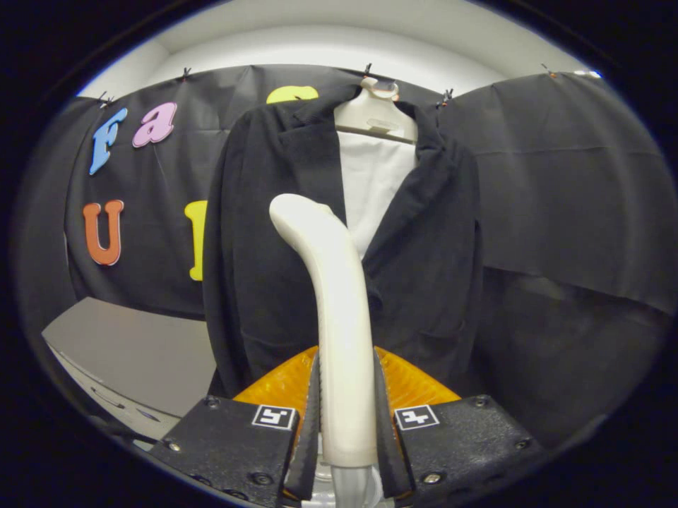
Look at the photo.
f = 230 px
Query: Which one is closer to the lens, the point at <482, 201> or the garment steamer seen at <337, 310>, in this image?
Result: the garment steamer seen at <337, 310>
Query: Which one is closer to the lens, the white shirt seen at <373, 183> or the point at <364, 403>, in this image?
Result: the point at <364, 403>
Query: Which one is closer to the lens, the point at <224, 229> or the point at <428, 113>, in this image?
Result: the point at <224, 229>
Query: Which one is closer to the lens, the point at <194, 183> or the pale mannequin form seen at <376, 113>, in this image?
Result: the pale mannequin form seen at <376, 113>
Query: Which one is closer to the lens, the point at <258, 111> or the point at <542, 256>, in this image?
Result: the point at <258, 111>
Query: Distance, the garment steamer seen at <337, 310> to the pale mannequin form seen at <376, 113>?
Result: 325 millimeters
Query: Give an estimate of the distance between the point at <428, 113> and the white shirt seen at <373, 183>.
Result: 869 millimeters
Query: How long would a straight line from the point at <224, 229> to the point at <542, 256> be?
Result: 629 millimeters
